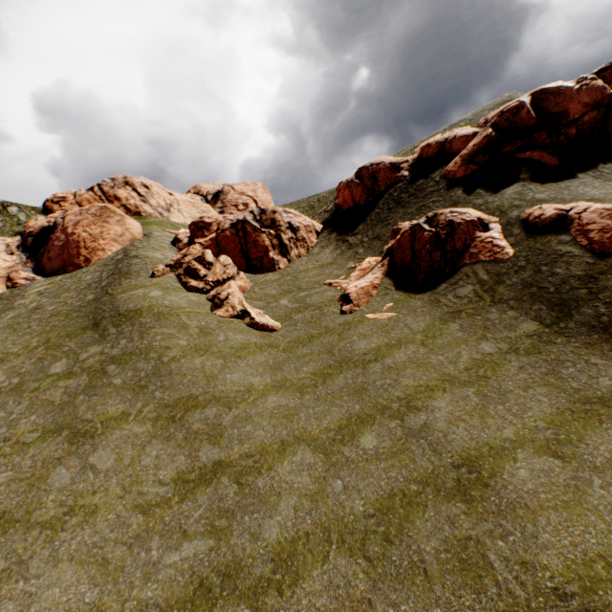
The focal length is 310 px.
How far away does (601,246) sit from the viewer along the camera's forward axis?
13.2 metres

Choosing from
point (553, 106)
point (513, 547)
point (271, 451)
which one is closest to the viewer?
point (513, 547)

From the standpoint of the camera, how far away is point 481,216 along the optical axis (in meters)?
17.8

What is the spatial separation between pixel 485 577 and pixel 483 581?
11 cm

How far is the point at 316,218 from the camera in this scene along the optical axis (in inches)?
1407

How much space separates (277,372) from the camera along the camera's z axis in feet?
48.4

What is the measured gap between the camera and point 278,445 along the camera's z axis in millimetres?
11203

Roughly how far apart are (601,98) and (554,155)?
14.9 ft

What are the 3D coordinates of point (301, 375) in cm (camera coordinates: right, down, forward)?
(-20, 326, 1438)

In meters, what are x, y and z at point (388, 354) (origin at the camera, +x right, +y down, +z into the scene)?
(3.83, 2.24, 14.16)

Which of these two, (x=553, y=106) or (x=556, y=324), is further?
(x=553, y=106)

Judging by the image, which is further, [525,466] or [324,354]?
[324,354]

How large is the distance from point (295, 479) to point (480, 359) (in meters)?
8.57

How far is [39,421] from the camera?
1283 cm

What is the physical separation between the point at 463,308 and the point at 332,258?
1275cm

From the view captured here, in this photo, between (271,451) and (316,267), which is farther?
(316,267)

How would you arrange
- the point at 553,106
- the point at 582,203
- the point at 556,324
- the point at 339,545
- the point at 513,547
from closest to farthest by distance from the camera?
the point at 513,547 < the point at 339,545 < the point at 556,324 < the point at 582,203 < the point at 553,106

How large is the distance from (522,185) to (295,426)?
19.6 meters

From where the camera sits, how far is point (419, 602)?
6.99m

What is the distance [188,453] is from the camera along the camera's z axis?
11.4 meters

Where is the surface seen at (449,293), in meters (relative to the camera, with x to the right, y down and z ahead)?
(7.67, -0.69, 16.31)

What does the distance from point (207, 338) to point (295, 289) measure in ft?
26.6

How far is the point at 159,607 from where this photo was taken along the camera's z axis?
7.81 meters
